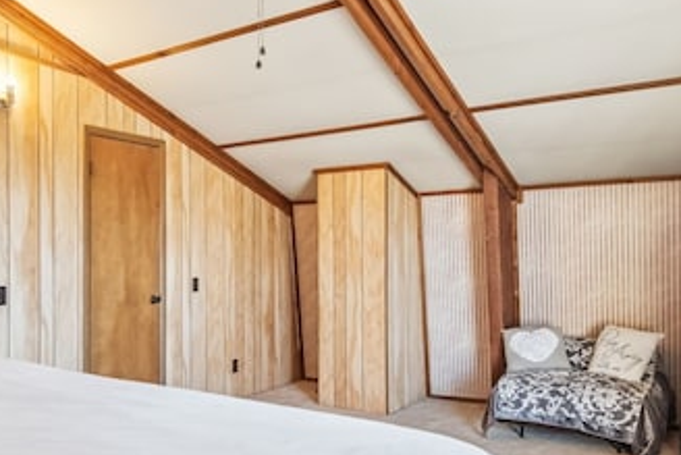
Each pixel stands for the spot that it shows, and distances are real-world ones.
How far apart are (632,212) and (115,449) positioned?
15.5 feet

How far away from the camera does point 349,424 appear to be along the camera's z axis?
151 centimetres

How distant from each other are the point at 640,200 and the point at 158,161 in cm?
371

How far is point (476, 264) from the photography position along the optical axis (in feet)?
18.0

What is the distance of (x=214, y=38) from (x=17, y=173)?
1.50m

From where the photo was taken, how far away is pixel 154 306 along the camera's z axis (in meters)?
4.49

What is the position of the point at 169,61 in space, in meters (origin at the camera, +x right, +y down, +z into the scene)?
(-1.18, -1.13, 4.07)

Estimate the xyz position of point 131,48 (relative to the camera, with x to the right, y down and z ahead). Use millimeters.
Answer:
(-1400, -1186, 3946)

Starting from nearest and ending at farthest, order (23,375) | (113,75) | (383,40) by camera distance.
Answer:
(23,375) → (383,40) → (113,75)

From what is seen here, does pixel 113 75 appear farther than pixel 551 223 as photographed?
No

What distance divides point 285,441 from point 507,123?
349 centimetres

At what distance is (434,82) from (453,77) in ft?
0.43

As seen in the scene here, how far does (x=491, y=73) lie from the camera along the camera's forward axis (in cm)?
385

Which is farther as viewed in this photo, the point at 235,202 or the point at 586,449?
the point at 235,202

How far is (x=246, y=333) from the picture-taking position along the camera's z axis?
5.44 metres

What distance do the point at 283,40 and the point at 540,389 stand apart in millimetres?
2835

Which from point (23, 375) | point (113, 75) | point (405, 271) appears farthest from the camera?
point (405, 271)

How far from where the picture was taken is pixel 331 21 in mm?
3553

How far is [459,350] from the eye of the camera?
5.54 meters

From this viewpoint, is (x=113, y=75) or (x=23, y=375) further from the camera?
(x=113, y=75)

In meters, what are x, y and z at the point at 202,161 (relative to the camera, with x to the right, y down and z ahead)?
(-1.19, -0.56, 5.07)

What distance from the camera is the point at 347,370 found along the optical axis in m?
5.03

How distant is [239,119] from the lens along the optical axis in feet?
15.4
